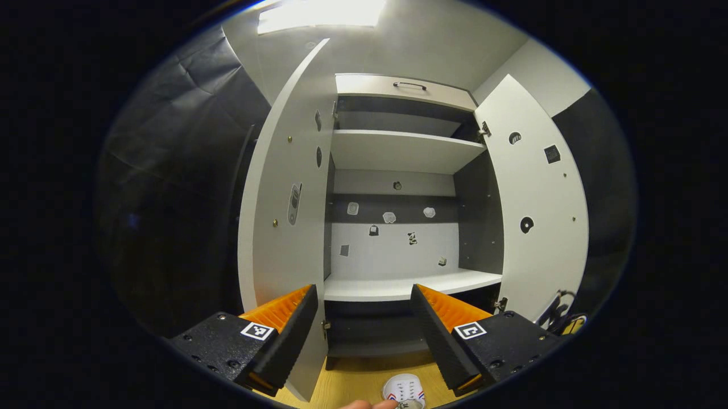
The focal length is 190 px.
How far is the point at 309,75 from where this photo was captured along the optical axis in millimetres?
188

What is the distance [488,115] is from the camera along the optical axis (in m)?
0.392

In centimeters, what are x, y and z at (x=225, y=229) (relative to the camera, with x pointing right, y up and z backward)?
(-52.1, -10.5, -53.4)

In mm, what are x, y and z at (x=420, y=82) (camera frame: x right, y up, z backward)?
(210, 523, -506)

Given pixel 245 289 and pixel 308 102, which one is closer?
pixel 245 289

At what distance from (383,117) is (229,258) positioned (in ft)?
2.727

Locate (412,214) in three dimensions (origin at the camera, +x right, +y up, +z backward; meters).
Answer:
(0.177, -0.038, -0.639)

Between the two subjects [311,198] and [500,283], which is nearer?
[311,198]

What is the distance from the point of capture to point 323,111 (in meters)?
0.303

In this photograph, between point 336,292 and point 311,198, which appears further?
point 336,292

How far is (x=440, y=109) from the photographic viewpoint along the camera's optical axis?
49.6cm

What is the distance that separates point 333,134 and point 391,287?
48.1cm

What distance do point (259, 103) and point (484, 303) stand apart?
4.333 ft

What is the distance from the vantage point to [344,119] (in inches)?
22.89

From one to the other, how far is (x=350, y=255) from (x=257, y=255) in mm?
515

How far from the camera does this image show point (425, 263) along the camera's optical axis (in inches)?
23.54

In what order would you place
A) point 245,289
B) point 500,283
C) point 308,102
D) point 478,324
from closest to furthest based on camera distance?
point 478,324 < point 245,289 < point 308,102 < point 500,283

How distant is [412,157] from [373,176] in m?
0.169

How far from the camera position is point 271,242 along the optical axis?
134 millimetres

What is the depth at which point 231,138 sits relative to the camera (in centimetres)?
54.1

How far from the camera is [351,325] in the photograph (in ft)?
1.659

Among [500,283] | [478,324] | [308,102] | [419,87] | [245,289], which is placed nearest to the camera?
[478,324]

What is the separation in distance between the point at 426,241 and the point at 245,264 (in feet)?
2.007
